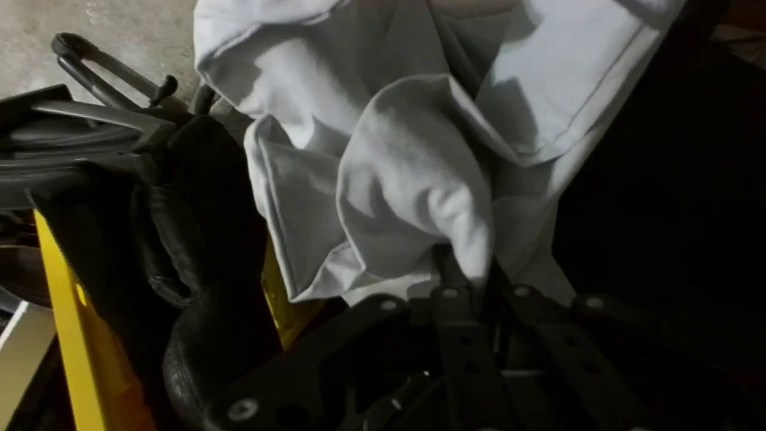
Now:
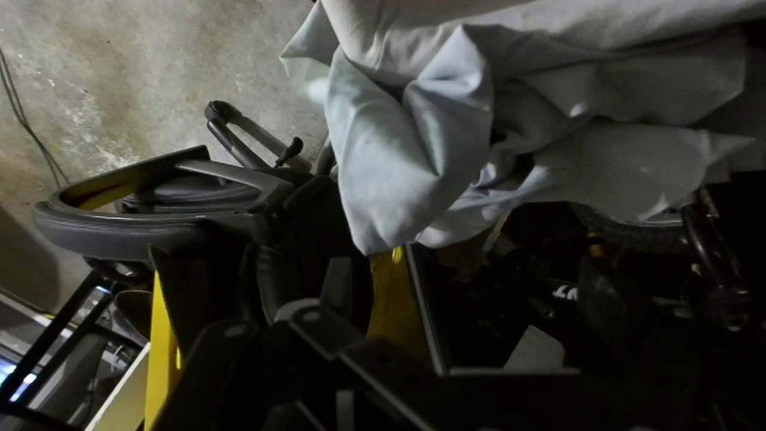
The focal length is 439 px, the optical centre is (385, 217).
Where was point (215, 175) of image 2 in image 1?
[82, 116]
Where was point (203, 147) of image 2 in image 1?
[63, 86]
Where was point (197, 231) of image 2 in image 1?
[81, 174]
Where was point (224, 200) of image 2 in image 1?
[98, 143]
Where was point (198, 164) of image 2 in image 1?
[61, 106]
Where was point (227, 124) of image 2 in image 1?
[82, 61]
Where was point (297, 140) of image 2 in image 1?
[170, 79]
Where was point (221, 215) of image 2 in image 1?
[103, 157]
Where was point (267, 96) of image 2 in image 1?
[128, 29]
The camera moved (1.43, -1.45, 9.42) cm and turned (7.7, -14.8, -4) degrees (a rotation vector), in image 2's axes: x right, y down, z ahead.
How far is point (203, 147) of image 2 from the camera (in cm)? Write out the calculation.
Match in image 1: (63, 86)
Lens distortion: small
Corrected for the turn = (63, 86) rotated by (-7.7, 14.8, 4) degrees = (225, 146)
Parallax in x = 225 − 203 = 22 px
Pixels from centre = 225 − 385 = -160 px
Depth = (focal length × move right − pixels from centre × move ahead) ÷ parallax = (439 × 1.43 − (-160) × 9.42) ÷ 22 = (627.77 − (-1507.2)) ÷ 22 = 2134.97 ÷ 22 = 97.0 cm
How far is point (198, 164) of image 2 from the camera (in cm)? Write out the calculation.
Match in image 1: (61, 106)
Lens distortion: small
Corrected for the turn = (61, 106) rotated by (-7.7, 14.8, 4) degrees = (221, 162)
Parallax in x = 221 − 198 = 23 px
Pixels from centre = 221 − 385 = -164 px
Depth = (focal length × move right − pixels from centre × move ahead) ÷ parallax = (439 × 1.43 − (-164) × 9.42) ÷ 23 = (627.77 − (-1544.88)) ÷ 23 = 2172.65 ÷ 23 = 94.5 cm
